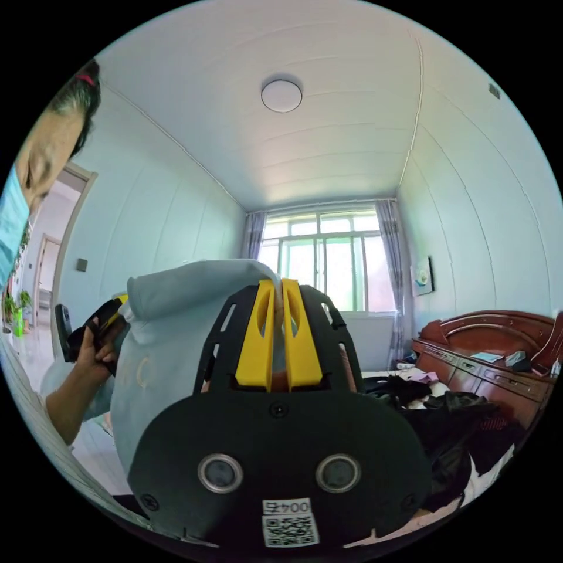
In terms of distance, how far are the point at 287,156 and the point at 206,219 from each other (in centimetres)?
170.3

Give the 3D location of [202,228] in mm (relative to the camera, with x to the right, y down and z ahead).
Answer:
(-1344, -976, 2485)

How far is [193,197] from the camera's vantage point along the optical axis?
88.68 inches

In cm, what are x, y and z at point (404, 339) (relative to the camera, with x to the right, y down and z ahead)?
(213.1, 92.2, 230.2)

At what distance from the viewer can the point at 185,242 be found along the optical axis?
2172mm

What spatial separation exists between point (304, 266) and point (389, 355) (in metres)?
2.37

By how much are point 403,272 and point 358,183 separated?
5.919 ft

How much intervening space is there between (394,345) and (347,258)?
1.82 meters

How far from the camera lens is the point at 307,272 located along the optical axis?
129.17 inches

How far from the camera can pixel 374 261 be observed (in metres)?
2.77

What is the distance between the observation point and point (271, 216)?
3.62m

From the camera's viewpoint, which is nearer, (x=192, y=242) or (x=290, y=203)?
(x=192, y=242)

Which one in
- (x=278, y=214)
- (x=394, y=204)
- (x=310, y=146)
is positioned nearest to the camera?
(x=310, y=146)

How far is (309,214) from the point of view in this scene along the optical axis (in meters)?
3.37

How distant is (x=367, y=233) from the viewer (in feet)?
9.38

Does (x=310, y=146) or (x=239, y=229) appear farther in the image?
(x=239, y=229)

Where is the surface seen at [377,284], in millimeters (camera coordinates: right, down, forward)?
(1733, -29, 2694)

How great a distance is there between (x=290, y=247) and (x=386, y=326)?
2494mm

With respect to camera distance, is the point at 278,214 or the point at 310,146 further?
the point at 278,214

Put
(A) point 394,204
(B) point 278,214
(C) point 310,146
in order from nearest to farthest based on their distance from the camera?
(C) point 310,146 → (A) point 394,204 → (B) point 278,214

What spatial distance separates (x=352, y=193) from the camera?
2765 mm

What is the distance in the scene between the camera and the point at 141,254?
5.060 ft

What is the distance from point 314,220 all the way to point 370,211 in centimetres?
123.4
